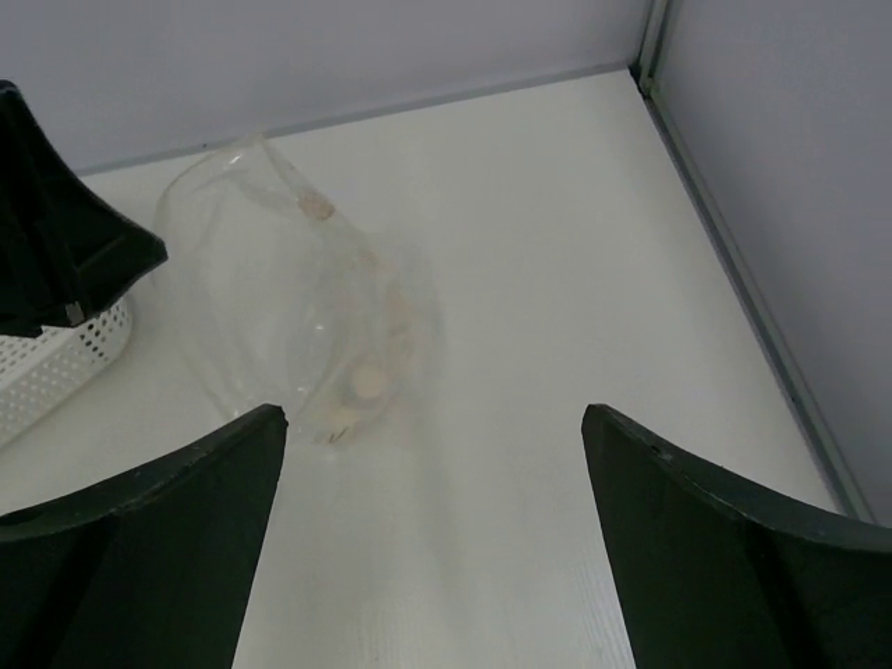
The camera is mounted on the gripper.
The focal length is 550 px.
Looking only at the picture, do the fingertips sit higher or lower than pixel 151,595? higher
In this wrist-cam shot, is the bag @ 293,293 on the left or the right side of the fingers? left
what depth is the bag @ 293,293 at ~0.558 metres
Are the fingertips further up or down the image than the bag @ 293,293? down
